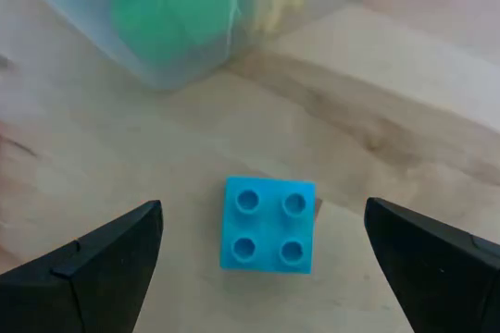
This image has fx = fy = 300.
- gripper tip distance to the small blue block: 0.4 cm.
